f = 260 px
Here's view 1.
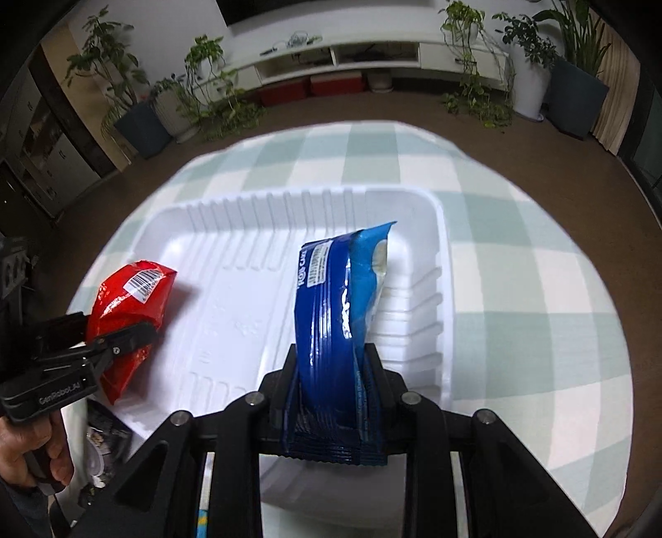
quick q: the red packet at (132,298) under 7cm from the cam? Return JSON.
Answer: {"result": false}
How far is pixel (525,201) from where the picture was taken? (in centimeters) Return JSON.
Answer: {"result_cm": 15.5}
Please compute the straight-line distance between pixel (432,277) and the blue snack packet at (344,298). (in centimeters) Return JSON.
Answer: {"result_cm": 5.1}
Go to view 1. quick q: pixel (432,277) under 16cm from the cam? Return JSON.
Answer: {"result": true}
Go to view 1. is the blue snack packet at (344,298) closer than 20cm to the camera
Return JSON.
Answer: {"result": true}
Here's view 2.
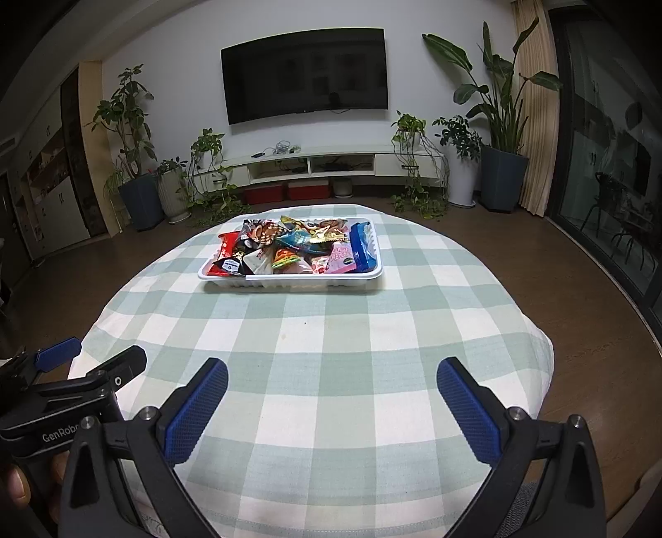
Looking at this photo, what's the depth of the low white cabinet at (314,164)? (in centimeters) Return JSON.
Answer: {"result_cm": 182.7}
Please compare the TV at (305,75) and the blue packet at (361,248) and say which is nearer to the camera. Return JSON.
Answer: {"result": "blue packet"}
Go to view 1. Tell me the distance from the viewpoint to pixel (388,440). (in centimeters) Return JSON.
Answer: {"result_cm": 5.9}
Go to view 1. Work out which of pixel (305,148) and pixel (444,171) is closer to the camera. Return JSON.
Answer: {"result": "pixel (444,171)"}
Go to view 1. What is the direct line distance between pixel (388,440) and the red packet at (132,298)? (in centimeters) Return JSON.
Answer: {"result_cm": 18.1}
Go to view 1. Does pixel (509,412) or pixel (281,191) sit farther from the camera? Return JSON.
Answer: {"result": "pixel (281,191)"}
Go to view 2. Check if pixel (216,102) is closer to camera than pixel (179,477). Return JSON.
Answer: {"result": false}
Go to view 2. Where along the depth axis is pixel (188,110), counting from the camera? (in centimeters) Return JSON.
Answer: {"result_cm": 153.9}
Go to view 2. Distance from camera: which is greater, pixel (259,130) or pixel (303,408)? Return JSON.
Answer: {"result": "pixel (259,130)"}
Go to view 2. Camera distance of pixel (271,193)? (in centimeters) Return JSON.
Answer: {"result_cm": 194.4}
